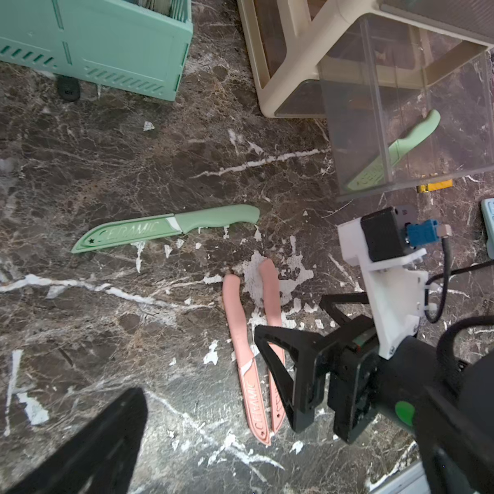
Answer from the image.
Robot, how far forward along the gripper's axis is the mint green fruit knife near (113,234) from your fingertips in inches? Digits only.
6.1
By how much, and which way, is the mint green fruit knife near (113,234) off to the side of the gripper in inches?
5.6 to the left
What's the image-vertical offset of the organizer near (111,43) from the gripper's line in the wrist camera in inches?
4.8 up
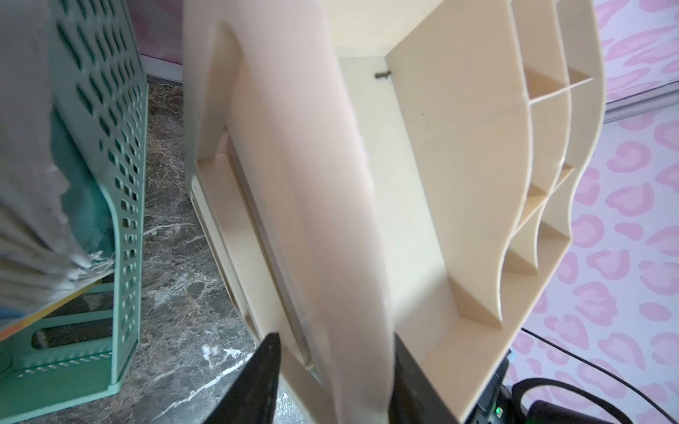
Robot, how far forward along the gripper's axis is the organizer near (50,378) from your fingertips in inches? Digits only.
1.7
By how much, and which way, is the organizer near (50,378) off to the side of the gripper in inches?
8.3 to the left
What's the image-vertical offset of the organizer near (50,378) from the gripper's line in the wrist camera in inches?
3.8 down
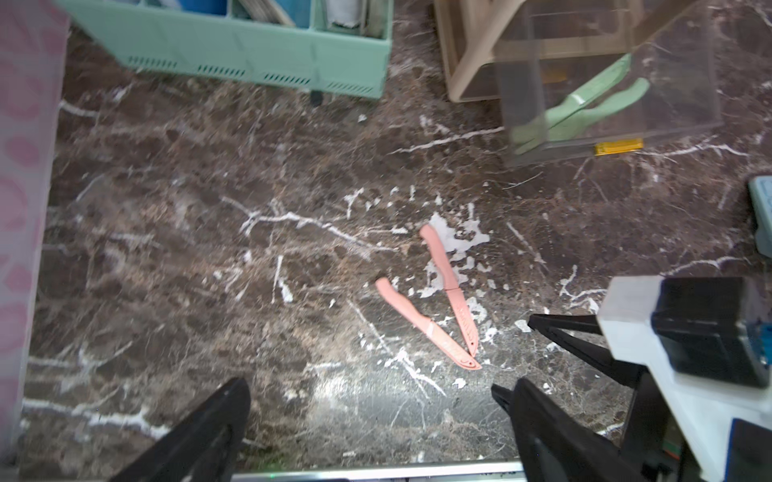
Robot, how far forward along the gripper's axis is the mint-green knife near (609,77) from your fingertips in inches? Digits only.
11.3
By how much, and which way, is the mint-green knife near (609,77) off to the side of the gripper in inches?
10.4 to the right
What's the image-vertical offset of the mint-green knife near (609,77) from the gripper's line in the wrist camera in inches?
4.1 up
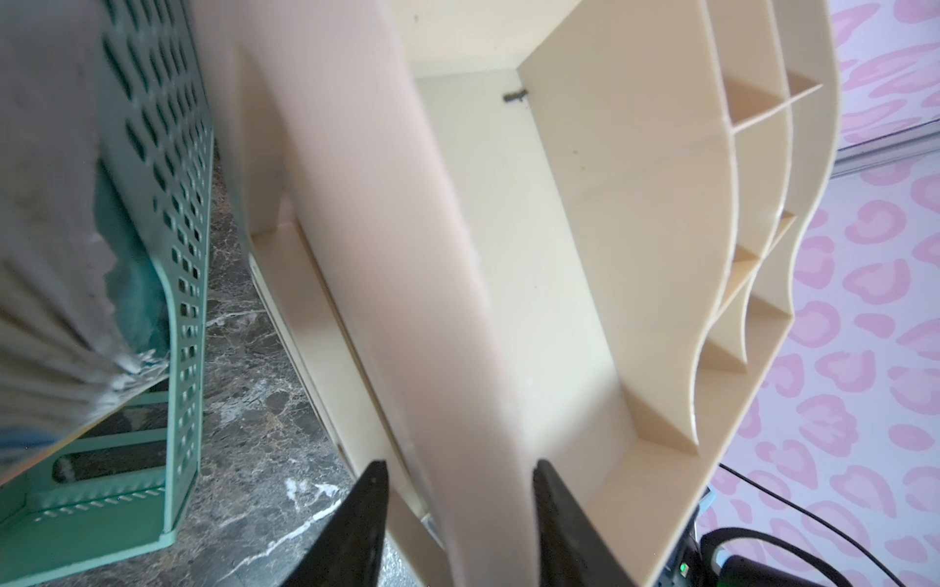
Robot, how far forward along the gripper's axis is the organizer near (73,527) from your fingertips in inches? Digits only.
1.6
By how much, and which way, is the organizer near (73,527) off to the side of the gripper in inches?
8.1 to the left
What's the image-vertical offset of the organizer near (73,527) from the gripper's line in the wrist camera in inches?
3.8 down
